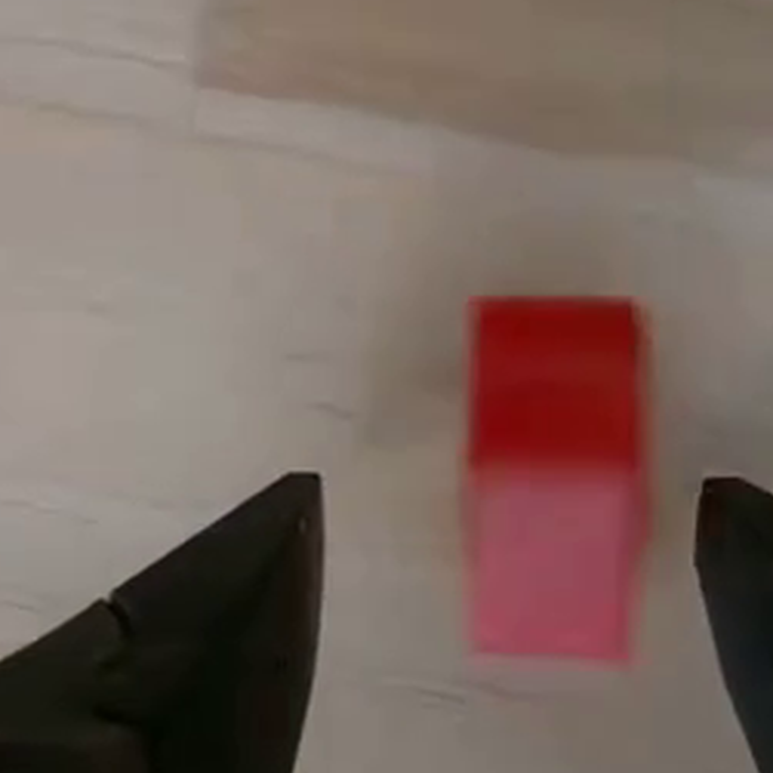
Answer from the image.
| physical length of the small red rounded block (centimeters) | 3.4 |
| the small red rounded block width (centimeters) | 1.6 |
